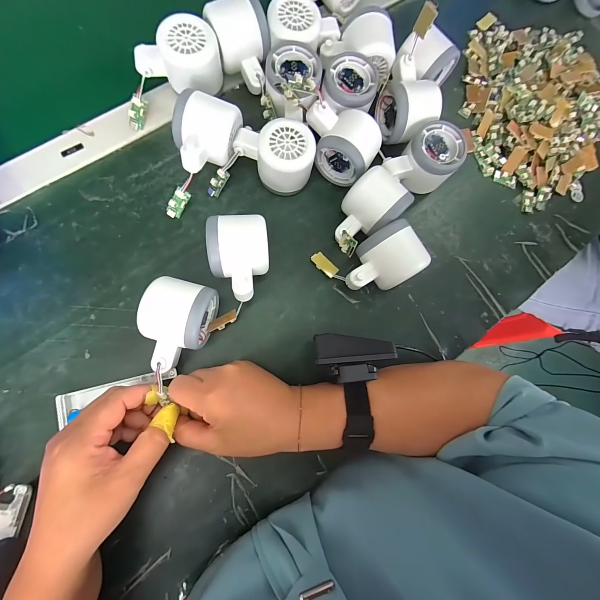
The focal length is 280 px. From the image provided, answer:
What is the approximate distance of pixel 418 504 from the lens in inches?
8.25

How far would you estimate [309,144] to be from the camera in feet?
0.92

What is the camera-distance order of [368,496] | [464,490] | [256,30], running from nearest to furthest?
1. [464,490]
2. [368,496]
3. [256,30]

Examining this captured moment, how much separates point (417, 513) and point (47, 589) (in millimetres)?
251

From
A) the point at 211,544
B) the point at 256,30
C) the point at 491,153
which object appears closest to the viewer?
the point at 211,544

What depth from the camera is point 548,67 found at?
371 millimetres

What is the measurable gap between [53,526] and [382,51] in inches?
20.13

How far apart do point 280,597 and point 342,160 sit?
37.4 cm

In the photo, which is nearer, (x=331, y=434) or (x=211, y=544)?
(x=331, y=434)

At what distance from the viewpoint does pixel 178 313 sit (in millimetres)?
253

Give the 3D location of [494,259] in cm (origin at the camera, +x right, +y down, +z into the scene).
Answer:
(23.3, -4.9, 34.0)

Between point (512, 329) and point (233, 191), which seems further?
point (512, 329)

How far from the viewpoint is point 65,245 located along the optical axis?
288mm

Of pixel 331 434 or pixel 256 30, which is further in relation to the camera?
pixel 256 30

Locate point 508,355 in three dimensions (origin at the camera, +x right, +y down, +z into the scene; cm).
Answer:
(78.1, 20.7, 106.0)

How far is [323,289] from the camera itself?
0.32 metres

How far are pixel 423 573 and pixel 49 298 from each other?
0.38 m

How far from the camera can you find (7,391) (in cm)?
26.3

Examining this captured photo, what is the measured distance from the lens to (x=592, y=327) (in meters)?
0.55

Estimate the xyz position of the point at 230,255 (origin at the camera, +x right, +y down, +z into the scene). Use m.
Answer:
(-0.063, -0.041, 0.257)

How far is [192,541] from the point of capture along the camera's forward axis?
26.3 cm

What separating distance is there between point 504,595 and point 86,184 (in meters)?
0.46

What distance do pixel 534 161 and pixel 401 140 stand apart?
7.21 inches
